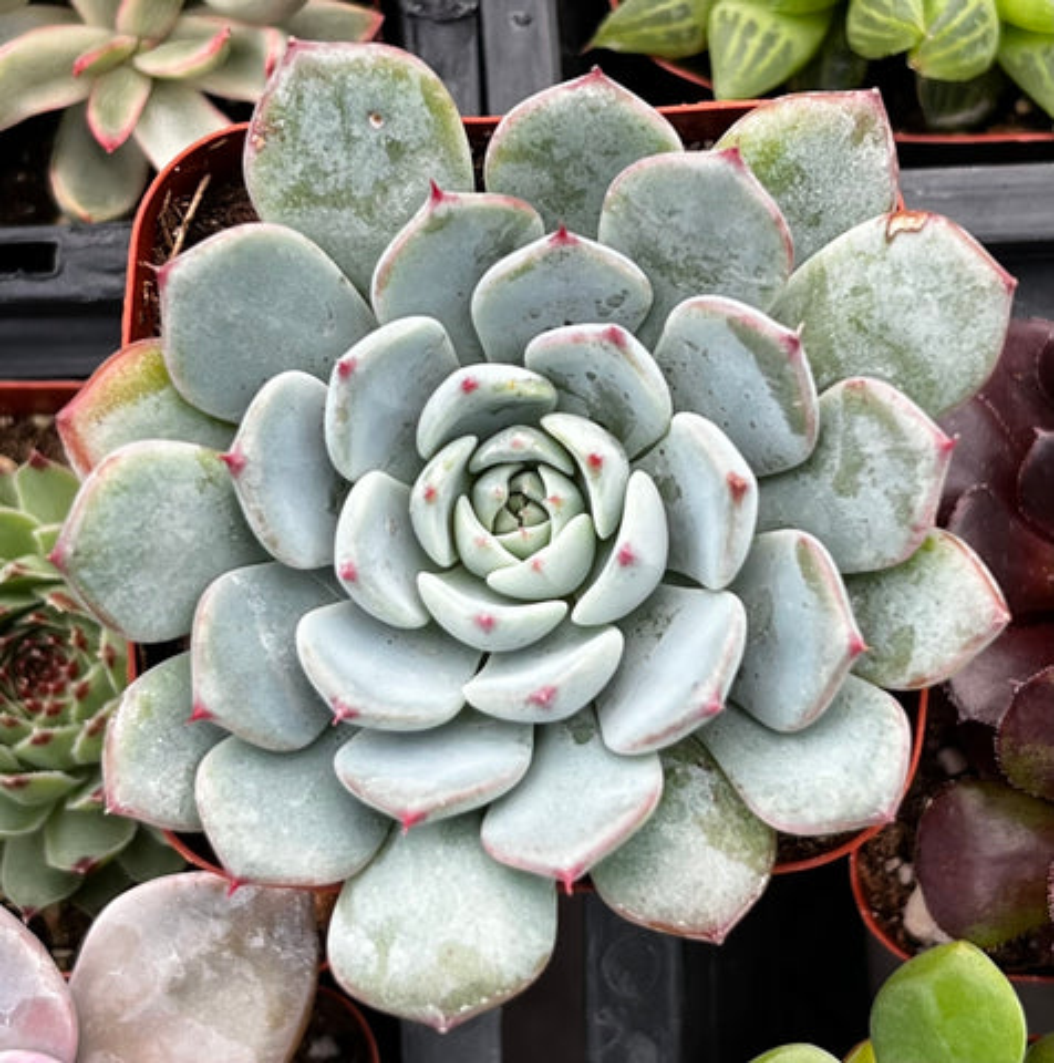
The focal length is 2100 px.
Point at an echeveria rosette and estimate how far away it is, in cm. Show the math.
Pixel: (532, 512)
Edge pixels: (207, 831), (891, 153)
Size in the image = √((891 - 207)² + (831 - 153)²) = 963 px
Physical size ≈ 10.5 cm
Distance from the camera = focal length × physical size / size in the image = 2100 × 10.5 / 963 = 22.9 cm
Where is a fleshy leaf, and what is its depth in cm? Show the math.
Pixel: (353, 147)
Edge pixels: (304, 233), (404, 54)
Size in the image = √((404 - 304)² + (233 - 54)²) = 205 px
Physical size ≈ 2.3 cm
Distance from the camera = focal length × physical size / size in the image = 2100 × 2.3 / 205 = 23.6 cm
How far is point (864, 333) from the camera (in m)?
0.231
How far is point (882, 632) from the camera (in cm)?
23.0
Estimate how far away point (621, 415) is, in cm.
23.3
